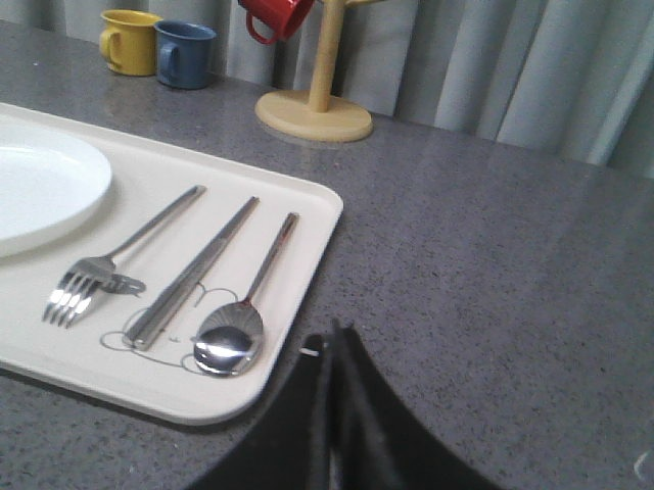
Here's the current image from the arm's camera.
1. Sorting the blue mug near (x=182, y=41) and the red mug near (x=282, y=22) by pixel x in descending order, which comes first, the red mug near (x=282, y=22) or the blue mug near (x=182, y=41)?
The red mug
2. Suppose the blue mug near (x=182, y=41) moved straight down the image without any sideways drift. Would it end up in the left half of the frame?
Yes
